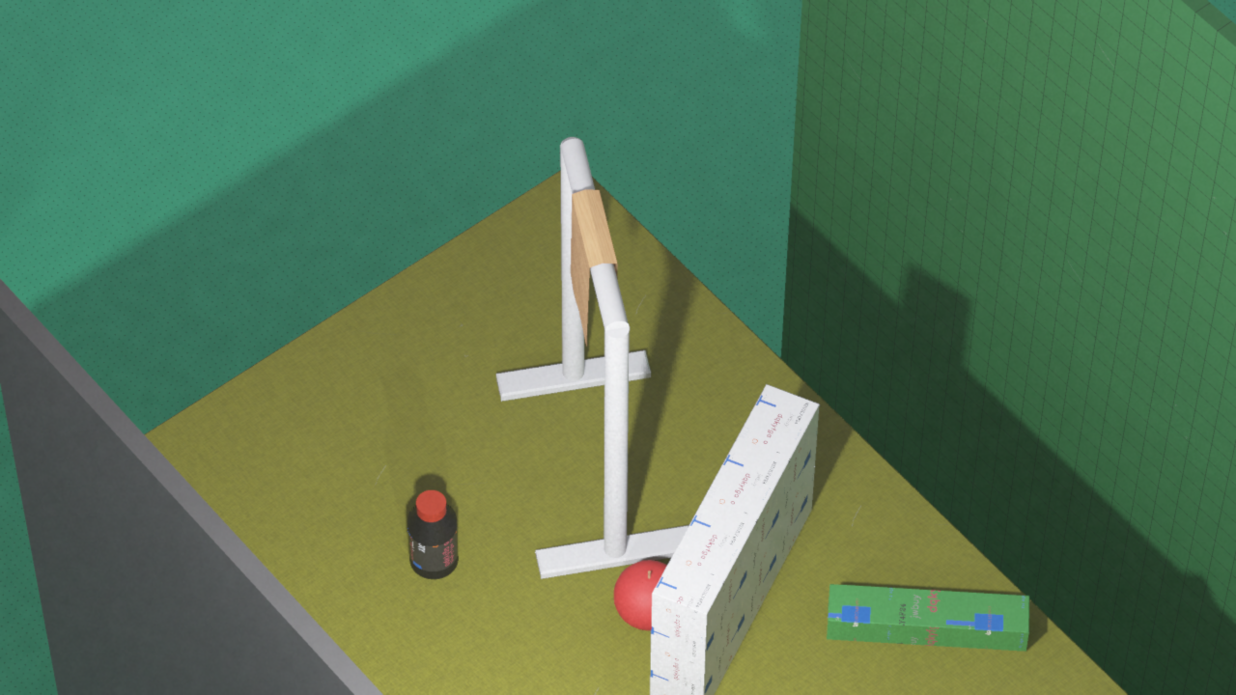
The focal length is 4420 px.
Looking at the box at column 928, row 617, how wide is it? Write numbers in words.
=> six centimetres
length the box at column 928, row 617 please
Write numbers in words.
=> twenty centimetres
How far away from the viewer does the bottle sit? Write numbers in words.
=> four hundred forty-five centimetres
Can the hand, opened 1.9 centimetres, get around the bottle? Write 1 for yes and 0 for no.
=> 0
